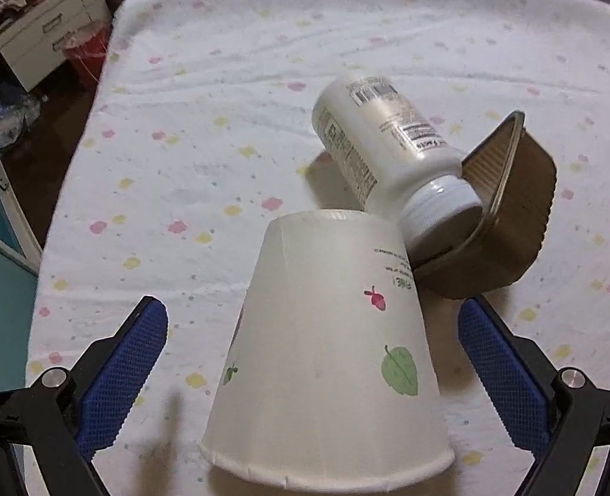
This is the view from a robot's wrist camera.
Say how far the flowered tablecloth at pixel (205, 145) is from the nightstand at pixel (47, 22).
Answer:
Around 171.5cm, point to point.
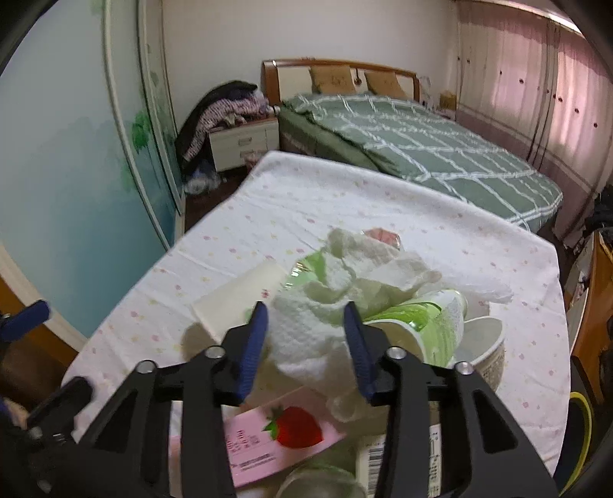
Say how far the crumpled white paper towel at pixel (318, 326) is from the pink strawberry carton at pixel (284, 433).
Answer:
Around 8.1cm, point to point.
